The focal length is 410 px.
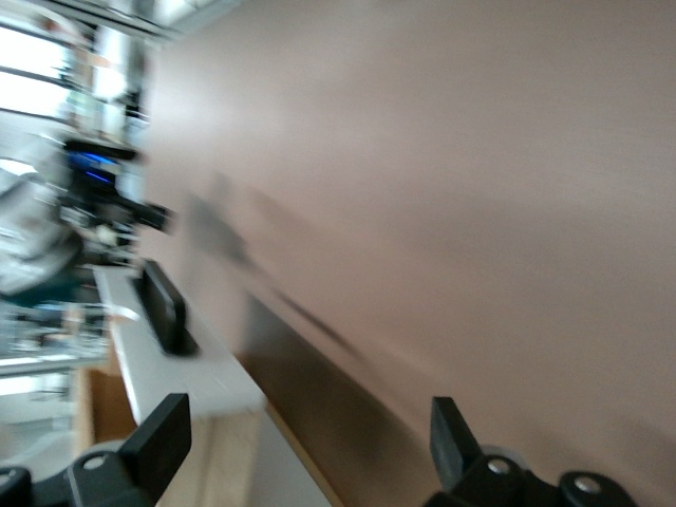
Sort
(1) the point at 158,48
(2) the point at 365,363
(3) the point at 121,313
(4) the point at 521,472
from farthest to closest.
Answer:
(1) the point at 158,48 > (3) the point at 121,313 > (2) the point at 365,363 > (4) the point at 521,472

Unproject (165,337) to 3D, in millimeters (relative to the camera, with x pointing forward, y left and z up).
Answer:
(284, 122, -57)

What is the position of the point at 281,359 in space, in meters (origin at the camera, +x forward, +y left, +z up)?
(0.447, 0.065, -0.114)

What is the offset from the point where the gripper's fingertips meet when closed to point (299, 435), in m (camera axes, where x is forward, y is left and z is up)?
(0.235, 0.030, -0.117)

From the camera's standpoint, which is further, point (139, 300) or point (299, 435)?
point (299, 435)

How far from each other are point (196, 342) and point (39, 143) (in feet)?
1.116

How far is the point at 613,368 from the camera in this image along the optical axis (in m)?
0.162

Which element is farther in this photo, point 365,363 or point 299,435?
point 299,435

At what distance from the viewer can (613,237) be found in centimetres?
16.2

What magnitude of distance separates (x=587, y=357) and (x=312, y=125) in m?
0.315

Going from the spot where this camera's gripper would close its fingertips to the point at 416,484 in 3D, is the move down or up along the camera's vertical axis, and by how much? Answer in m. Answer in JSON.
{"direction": "down", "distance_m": 0.086}

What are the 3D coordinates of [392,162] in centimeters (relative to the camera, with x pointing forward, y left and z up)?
(29.4, -3.7, 6.7)

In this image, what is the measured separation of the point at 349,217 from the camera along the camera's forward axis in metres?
0.342

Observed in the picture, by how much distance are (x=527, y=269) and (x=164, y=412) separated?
166 mm

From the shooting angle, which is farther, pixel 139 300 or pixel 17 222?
pixel 17 222

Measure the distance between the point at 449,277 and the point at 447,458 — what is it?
0.130m

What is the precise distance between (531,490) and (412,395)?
166 millimetres

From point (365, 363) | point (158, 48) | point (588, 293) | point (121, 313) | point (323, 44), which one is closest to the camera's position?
point (588, 293)

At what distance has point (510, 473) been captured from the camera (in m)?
0.102

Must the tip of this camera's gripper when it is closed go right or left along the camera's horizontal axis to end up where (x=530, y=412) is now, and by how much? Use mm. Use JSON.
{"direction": "right", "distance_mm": 100}

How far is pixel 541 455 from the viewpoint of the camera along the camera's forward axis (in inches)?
7.30

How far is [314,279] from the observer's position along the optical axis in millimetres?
391

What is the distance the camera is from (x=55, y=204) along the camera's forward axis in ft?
1.524

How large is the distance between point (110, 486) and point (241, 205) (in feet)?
1.569

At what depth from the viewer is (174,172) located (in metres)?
0.847

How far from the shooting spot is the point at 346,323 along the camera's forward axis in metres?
0.338

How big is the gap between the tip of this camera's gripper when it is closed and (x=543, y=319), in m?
0.110
